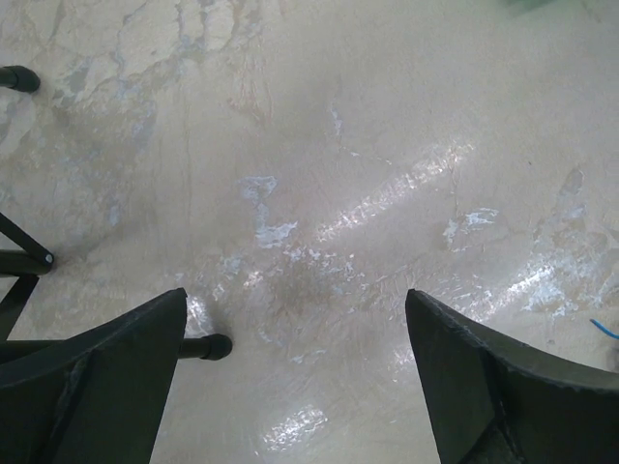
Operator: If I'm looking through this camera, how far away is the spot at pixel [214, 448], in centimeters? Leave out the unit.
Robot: 27.9
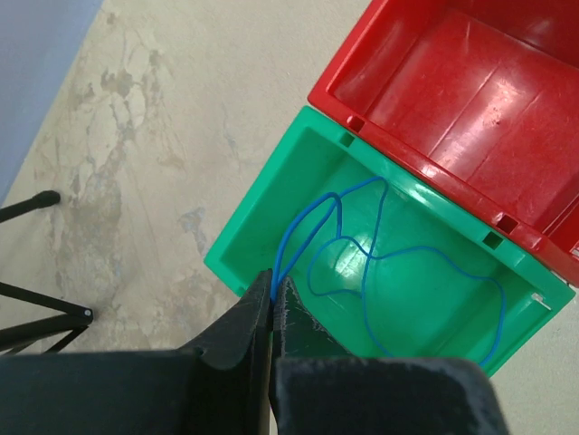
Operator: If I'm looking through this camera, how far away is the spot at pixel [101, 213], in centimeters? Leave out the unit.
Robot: 38.2
